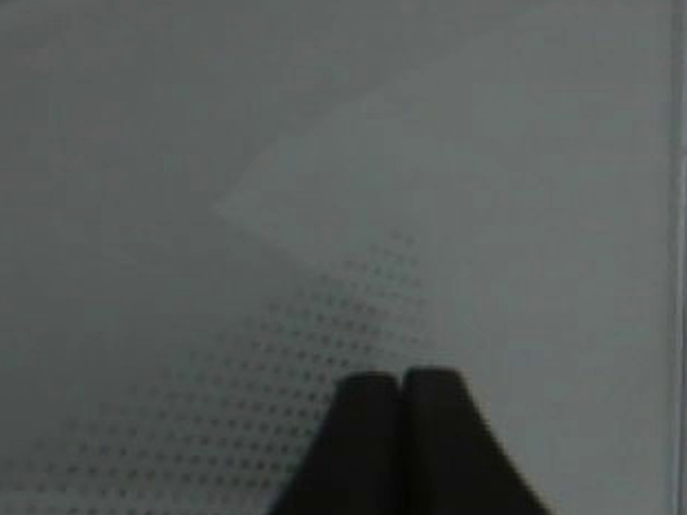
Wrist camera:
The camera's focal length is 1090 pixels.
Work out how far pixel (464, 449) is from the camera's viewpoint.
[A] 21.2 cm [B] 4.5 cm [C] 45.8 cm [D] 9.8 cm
D
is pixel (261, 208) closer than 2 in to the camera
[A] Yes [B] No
B
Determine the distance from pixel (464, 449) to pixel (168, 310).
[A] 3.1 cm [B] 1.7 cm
A
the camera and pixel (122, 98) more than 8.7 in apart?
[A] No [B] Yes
A
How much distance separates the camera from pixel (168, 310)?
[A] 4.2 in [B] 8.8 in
A
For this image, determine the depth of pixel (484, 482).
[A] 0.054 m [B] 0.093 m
B
